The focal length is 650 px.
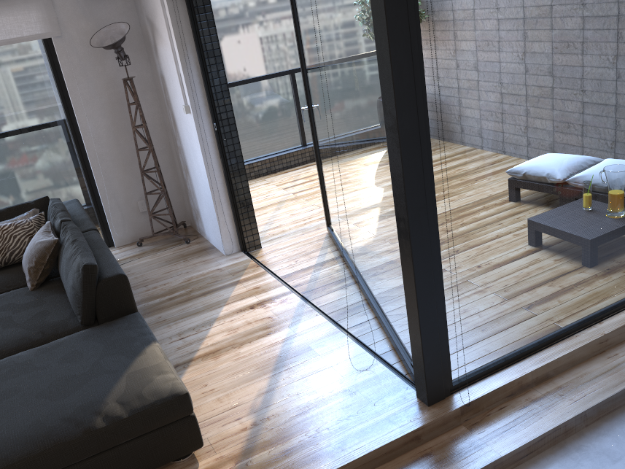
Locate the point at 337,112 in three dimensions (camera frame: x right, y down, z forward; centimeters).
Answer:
(15, -73, 389)

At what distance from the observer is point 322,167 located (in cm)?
500

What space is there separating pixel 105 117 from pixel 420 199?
143 inches

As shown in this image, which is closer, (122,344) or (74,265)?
(122,344)

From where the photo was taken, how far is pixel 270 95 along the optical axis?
23.7 feet

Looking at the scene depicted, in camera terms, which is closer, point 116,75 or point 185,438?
point 185,438

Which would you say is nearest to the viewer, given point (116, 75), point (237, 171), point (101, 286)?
point (101, 286)

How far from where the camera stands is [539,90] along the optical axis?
2844mm

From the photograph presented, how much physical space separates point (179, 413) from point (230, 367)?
2.61 feet

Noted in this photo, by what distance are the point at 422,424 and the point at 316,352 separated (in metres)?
0.88

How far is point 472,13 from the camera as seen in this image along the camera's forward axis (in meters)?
2.58

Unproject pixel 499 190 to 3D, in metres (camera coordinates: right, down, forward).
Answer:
(0.85, -0.20, 2.90)

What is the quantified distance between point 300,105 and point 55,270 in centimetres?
379

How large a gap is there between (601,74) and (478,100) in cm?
73

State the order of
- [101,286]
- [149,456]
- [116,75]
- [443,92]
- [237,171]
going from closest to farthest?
1. [443,92]
2. [149,456]
3. [101,286]
4. [237,171]
5. [116,75]

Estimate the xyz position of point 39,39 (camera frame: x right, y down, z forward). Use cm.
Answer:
(-210, -150, 509)

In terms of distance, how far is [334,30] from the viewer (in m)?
3.47

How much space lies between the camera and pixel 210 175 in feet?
16.3

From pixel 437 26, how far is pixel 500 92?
1.44 ft

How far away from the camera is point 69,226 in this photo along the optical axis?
4.22 metres

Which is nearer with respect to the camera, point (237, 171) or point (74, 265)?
point (74, 265)

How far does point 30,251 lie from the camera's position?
4.24 m

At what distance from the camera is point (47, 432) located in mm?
2683
